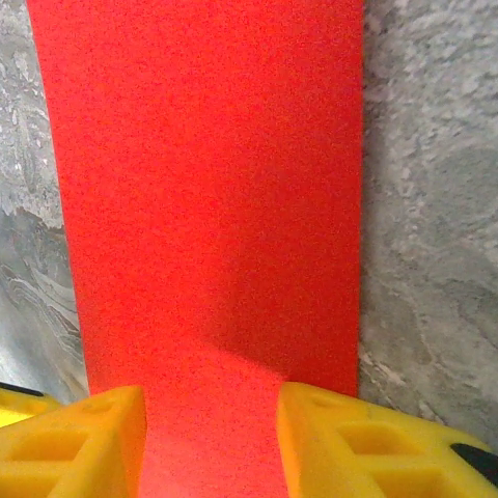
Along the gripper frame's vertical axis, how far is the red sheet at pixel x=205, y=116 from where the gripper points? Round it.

up: 6 cm

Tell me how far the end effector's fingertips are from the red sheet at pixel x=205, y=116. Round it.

6 cm

